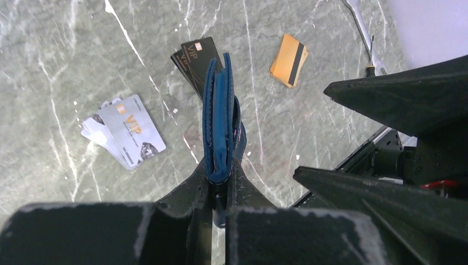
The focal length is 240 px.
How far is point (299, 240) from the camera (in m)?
0.031
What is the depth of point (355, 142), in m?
0.526
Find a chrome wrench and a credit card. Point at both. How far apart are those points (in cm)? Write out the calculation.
Chrome wrench: pixel (356, 14), depth ~ 52.6 cm
Credit card: pixel (126, 118), depth ~ 31.9 cm
Gap across the image ~ 48.6 cm
Depth gap = 52.6 - 31.9 = 20.7 cm
Distance = sqrt(gap across the image**2 + depth gap**2) = sqrt(48.6**2 + 20.7**2) = 52.8 cm
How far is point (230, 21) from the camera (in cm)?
39.7
